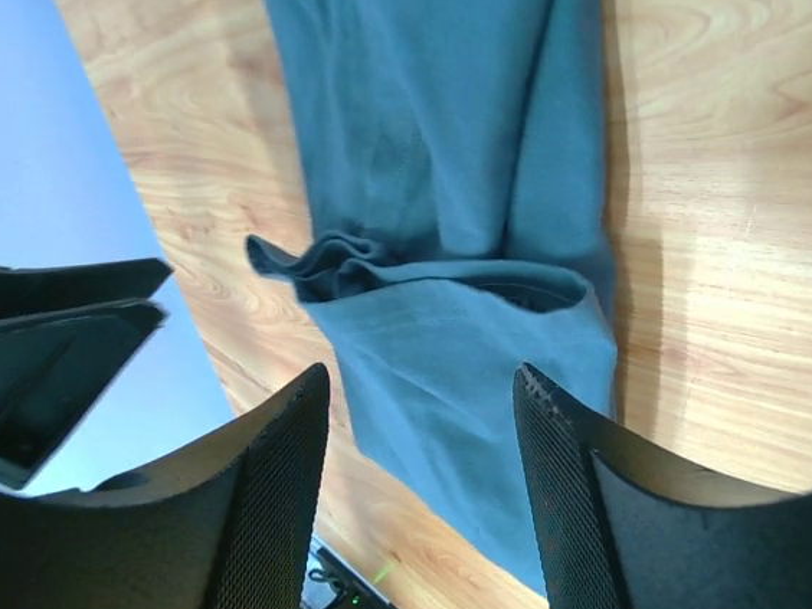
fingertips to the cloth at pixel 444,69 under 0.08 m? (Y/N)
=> N.
